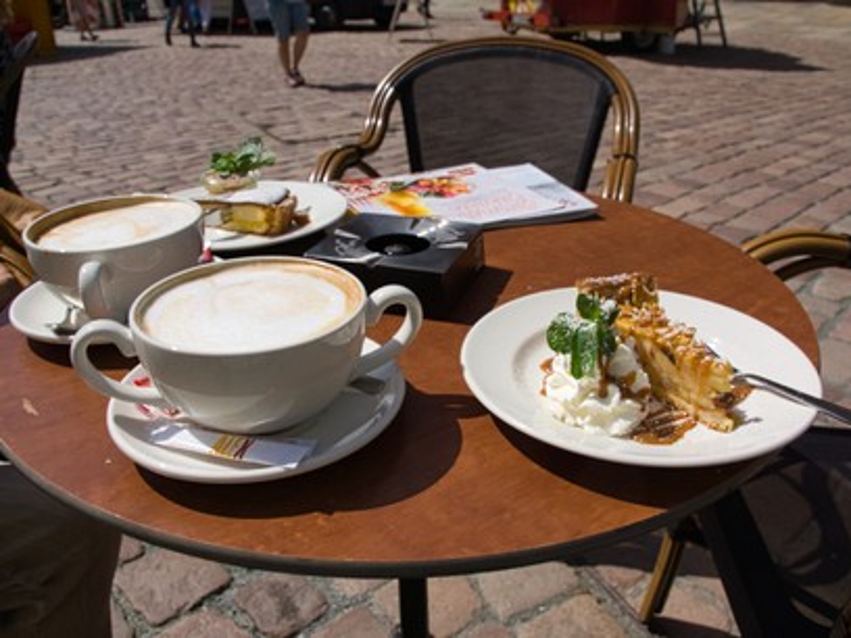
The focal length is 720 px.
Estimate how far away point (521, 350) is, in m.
0.487
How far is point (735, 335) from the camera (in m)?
0.487
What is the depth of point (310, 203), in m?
0.747
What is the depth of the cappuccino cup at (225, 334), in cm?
44.0
